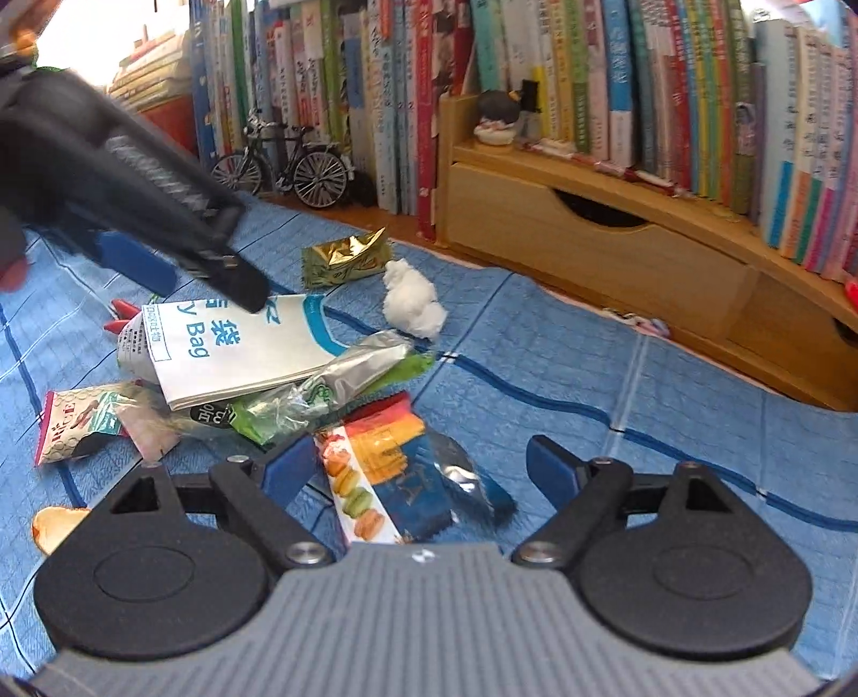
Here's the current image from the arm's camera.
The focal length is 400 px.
Question: When the model bicycle is dragged toward the photo's centre, which side of it trails, right or left?
Options: left | right
Answer: left

Question: Pulled directly away from the camera, would the model bicycle lead the way ahead of the macaron-print wrapper at (386, 472)?
Options: no | yes
Answer: yes

